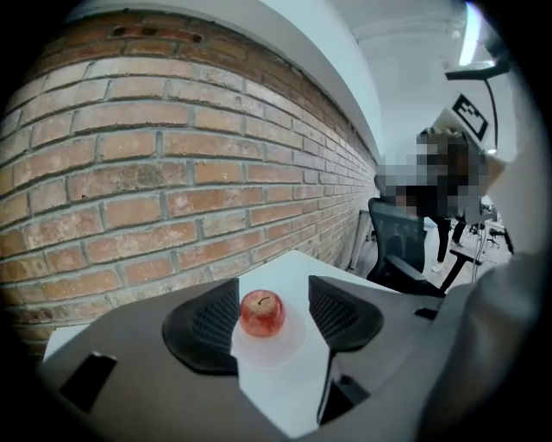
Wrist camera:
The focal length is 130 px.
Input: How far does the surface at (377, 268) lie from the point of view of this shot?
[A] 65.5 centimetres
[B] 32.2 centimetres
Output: [A]
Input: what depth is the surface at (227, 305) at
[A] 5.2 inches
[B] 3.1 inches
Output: [B]
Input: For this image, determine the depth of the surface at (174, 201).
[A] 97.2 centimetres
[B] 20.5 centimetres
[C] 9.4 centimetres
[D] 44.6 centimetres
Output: [B]
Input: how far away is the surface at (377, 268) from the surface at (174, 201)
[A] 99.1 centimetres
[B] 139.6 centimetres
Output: [A]
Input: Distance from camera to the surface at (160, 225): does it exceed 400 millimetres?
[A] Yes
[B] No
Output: [B]
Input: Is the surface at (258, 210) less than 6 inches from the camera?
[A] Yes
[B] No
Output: [B]
